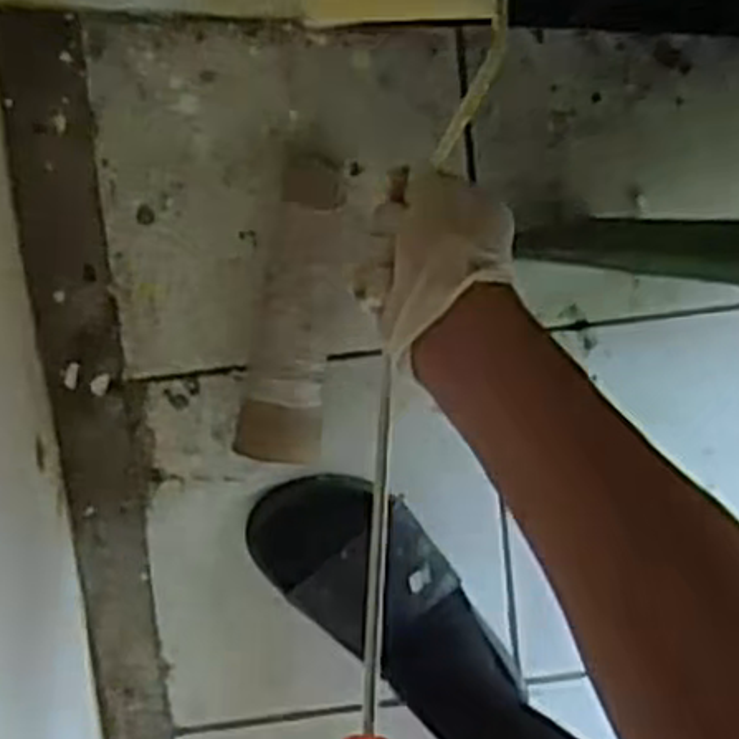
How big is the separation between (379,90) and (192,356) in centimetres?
26.0

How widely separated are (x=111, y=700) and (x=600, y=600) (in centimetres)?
64.8

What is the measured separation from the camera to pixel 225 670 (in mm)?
945

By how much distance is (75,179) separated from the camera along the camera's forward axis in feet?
2.852

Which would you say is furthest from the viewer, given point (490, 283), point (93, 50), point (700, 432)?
point (700, 432)

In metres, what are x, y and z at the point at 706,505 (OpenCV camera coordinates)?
(0.118, 0.047, 0.407)

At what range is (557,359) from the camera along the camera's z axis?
0.461 meters

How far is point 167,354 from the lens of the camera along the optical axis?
902 mm

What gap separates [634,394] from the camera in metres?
0.968

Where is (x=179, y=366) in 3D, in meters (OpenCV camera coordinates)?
(-0.154, -0.003, 0.903)

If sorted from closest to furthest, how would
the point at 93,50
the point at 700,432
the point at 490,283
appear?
the point at 490,283, the point at 93,50, the point at 700,432

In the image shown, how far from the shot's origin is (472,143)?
909 mm

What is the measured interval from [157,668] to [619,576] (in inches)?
24.78

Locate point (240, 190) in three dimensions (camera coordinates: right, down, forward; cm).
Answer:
(-10.3, -14.3, 89.3)

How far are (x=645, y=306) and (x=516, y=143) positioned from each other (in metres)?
0.176

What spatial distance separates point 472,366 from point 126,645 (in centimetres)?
58.0

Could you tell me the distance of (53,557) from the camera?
0.759 meters

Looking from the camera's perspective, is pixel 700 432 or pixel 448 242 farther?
pixel 700 432

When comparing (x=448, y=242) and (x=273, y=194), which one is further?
(x=273, y=194)

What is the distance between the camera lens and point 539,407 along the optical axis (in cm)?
45.0

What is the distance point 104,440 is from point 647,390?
0.454 meters

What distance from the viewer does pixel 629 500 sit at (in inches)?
16.32

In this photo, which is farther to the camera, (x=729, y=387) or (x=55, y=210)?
(x=729, y=387)
